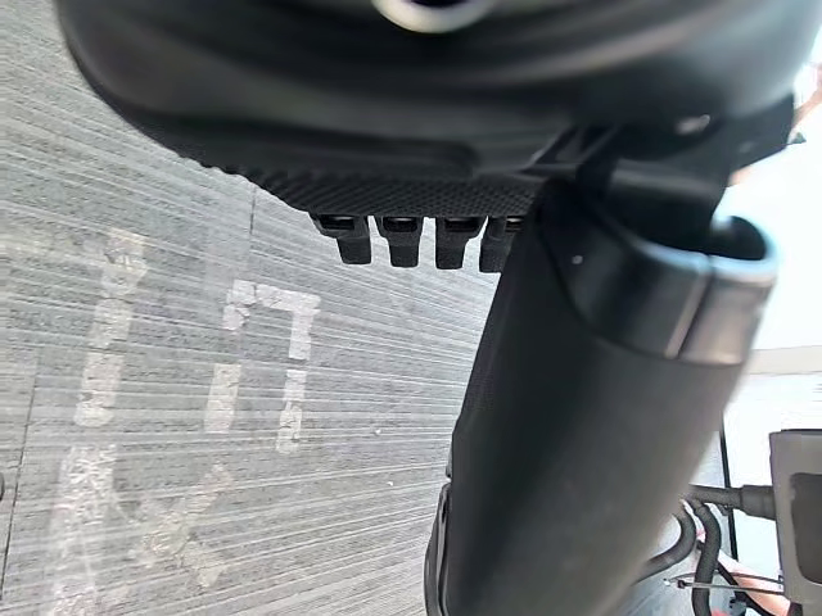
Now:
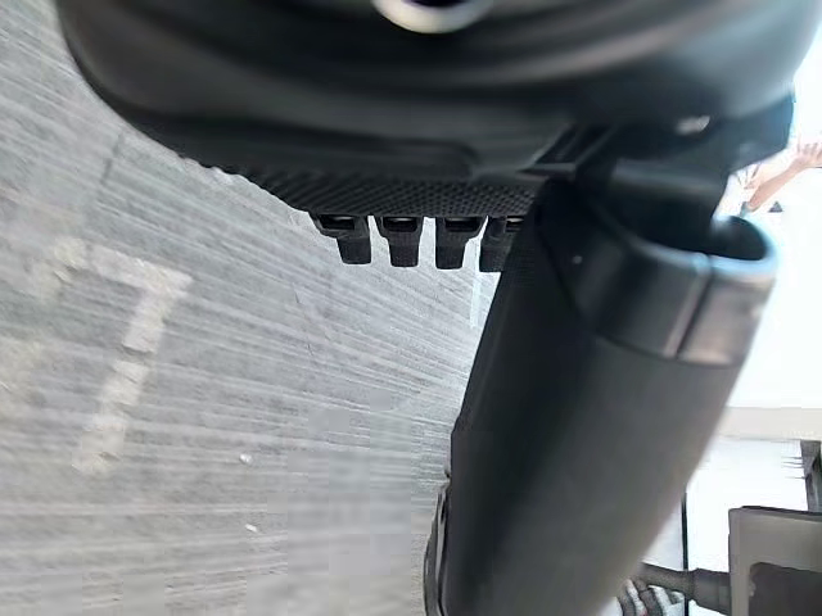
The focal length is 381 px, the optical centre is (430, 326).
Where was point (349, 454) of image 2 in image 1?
[445, 421]
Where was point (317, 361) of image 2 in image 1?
[411, 349]
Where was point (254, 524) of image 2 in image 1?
[391, 480]
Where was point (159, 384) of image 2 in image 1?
[315, 383]
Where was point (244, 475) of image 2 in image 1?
[378, 444]
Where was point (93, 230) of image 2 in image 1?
[254, 272]
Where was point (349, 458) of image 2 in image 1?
[445, 424]
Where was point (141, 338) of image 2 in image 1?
[299, 349]
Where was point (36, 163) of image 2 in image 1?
[209, 230]
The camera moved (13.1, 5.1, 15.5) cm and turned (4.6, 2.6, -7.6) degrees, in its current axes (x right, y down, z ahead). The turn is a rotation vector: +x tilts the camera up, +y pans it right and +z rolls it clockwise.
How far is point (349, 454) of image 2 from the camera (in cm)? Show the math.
Match in image 1: (445, 421)
Lens distortion: small
Corrected for the turn = (445, 421) rotated by (-4.6, -2.6, 7.6) degrees = (413, 454)
Shift in x = 413 - 349 = 64 px
Pixels from centre = 413 - 430 = -17 px
Depth = (focal length × move right - pixels from centre × move ahead) / shift = (381 × 13.1 - (-17) × 15.5) / 64 = (4991.1 - (-263.5)) / 64 = 5254.6 / 64 = 82.1 cm
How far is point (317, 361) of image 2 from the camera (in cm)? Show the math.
Match in image 1: (411, 349)
Lens distortion: small
Corrected for the turn = (411, 349) rotated by (-4.6, -2.6, 7.6) degrees = (388, 376)
Shift in x = 388 - 317 = 71 px
Pixels from centre = 388 - 430 = -42 px
Depth = (focal length × move right - pixels from centre × move ahead) / shift = (381 × 13.1 - (-42) × 15.5) / 71 = (4991.1 - (-651)) / 71 = 5642.1 / 71 = 79.5 cm
